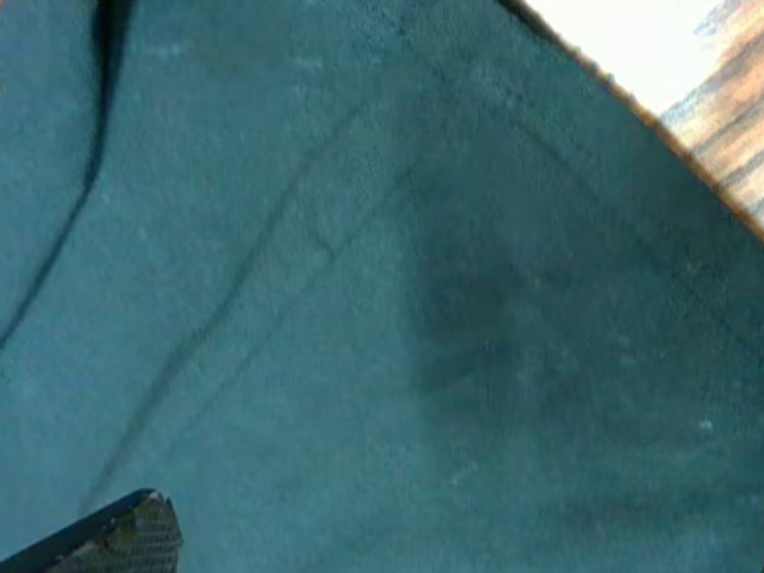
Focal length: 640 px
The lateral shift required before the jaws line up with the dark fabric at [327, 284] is 4 centimeters to the left.
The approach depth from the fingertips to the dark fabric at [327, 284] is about 9 centimeters.
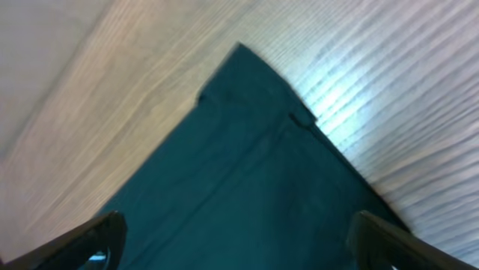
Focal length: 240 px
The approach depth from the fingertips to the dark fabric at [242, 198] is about 13 centimeters.
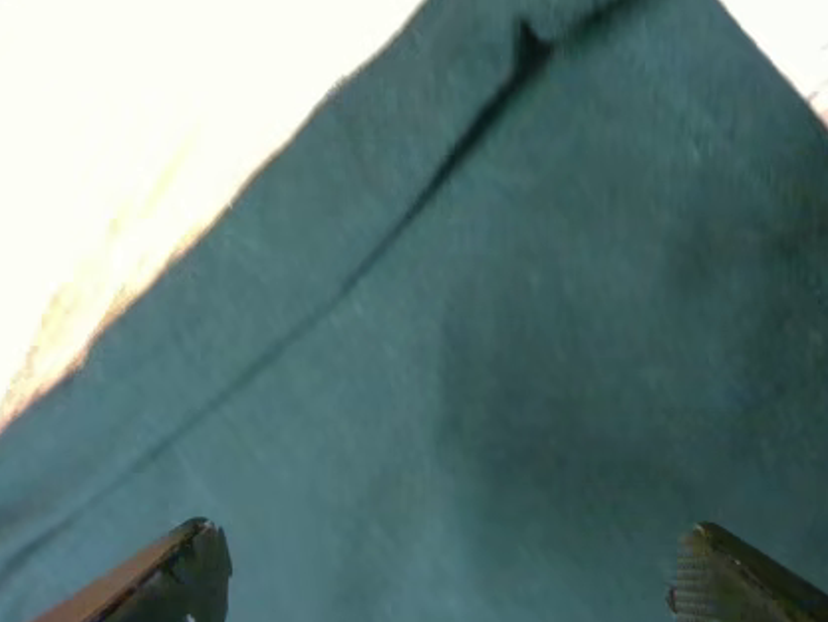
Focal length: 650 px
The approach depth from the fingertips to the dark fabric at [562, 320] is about 7 centimeters.
